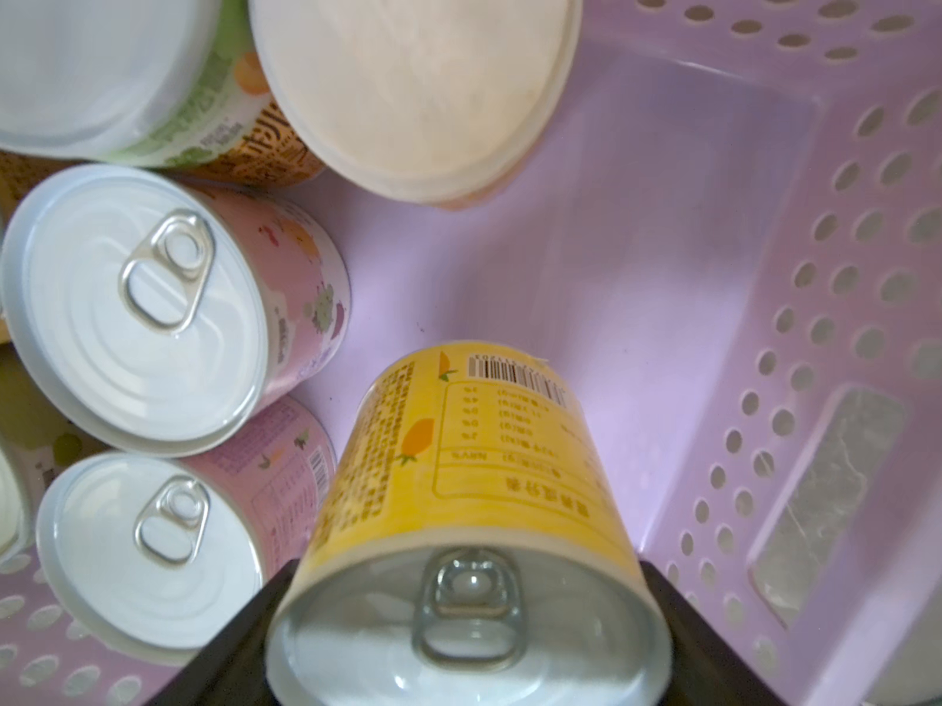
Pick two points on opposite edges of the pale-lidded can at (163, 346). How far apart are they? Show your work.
Actual size ~ 7.8 cm
Opposite edges: (141, 452), (197, 186)
Size in the image = sqrt((197 - 141)**2 + (452 - 186)**2) = 272 px
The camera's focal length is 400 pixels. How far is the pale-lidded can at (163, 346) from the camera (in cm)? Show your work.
Depth = focal length * actual size / size in the image = 400 * 7.8 / 272 = 11.5 cm
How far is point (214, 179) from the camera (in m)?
0.120
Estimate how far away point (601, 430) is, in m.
0.179
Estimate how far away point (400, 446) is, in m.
0.082
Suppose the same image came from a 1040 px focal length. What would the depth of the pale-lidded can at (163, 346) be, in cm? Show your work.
Depth = focal length * actual size / size in the image = 1040 * 7.8 / 272 = 29.8 cm
